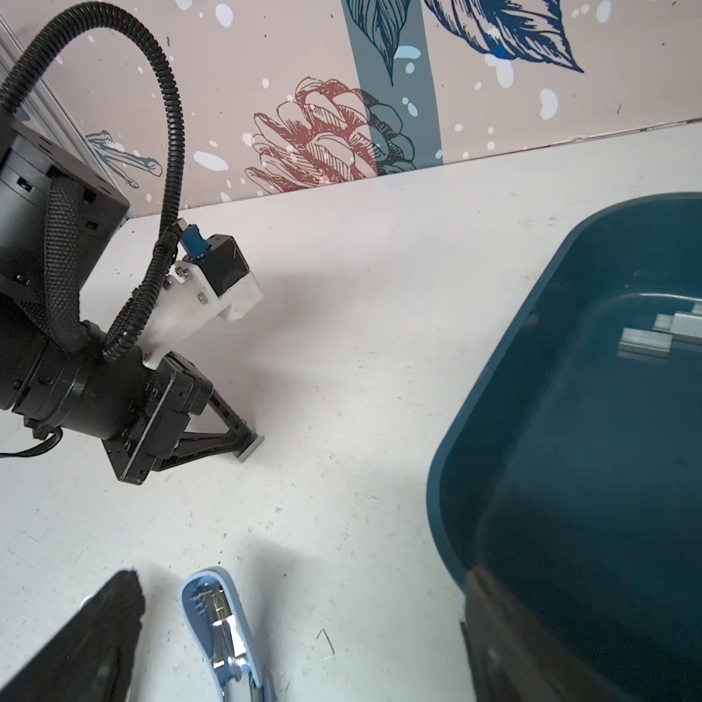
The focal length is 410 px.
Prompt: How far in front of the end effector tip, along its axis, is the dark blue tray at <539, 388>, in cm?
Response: 15.0 cm

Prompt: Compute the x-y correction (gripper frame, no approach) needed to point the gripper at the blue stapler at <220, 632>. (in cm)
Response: 4.1 cm left; 12.9 cm down

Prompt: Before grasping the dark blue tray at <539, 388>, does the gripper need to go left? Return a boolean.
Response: false

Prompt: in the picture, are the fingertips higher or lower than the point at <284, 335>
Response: lower

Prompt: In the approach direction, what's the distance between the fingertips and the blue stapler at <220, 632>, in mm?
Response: 67 mm

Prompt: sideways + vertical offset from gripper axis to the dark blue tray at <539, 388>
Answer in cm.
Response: 14.8 cm right; 4.1 cm down

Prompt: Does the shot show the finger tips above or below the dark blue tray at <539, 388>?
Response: below

